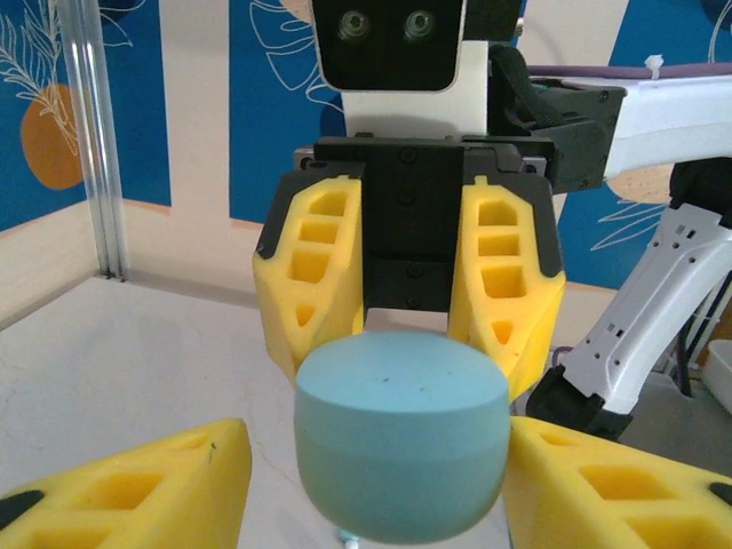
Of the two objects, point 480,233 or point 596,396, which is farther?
point 596,396

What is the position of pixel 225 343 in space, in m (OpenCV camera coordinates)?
(-0.213, 0.108, 0.677)

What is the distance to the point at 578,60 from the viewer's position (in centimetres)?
60.9

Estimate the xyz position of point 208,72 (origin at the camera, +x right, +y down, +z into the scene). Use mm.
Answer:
(-248, -313, 701)

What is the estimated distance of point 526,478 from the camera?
78mm

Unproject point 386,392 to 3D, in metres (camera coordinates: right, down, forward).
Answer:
(0.003, 0.019, 0.073)

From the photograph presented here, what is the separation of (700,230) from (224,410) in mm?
536

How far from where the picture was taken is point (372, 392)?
7.3cm

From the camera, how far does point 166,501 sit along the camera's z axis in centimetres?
6.1

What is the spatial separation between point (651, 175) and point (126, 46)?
0.824 m

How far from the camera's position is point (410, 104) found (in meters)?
0.158

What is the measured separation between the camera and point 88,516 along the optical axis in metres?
0.057

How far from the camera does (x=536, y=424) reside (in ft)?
0.275

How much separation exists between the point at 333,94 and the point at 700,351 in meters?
0.702

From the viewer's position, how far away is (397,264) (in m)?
0.171

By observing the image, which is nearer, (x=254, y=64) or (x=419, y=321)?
(x=254, y=64)

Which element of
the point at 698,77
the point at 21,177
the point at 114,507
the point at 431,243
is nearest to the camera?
the point at 114,507

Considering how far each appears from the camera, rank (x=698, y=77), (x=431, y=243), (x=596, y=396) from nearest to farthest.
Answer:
(x=431, y=243) < (x=698, y=77) < (x=596, y=396)

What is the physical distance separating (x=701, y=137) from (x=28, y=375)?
745 millimetres

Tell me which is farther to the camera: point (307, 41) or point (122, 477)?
point (307, 41)

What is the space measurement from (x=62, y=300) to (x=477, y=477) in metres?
0.833

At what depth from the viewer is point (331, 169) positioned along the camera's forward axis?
0.482ft

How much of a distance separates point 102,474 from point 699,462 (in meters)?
0.721
